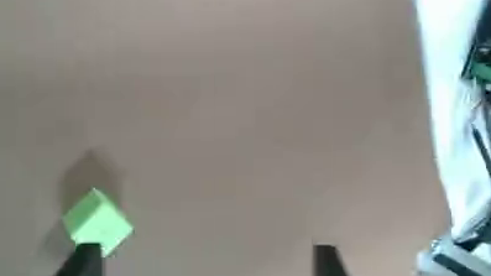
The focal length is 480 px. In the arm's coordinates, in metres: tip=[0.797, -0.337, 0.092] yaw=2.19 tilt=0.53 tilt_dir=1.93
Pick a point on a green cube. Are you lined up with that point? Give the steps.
Green cube: pixel (98, 220)
Where the gripper would land: (135, 174)
Error right in the image ≈ -0.024 m
Error up in the image ≈ -0.006 m
Image right, in the arm's axes = (cos(yaw), sin(yaw)) = (cos(2.19), sin(2.19)) = (-0.580, 0.814)
Image up, in the arm's axes = (-sin(yaw), cos(yaw)) = (-0.814, -0.580)
Move = error right · image right + error up · image up = -0.024 · (-0.580, 0.814) + (-0.006) · (-0.814, -0.580) = (0.019, -0.016) m
Goal = tip + move = (0.797, -0.337) + (0.019, -0.016) = (0.816, -0.353) m
Distance to move = √(0.019² + (-0.016)²) = 0.025 m
Lined up (within 0.02 m)? 0.025 ≥ 0.02, so no
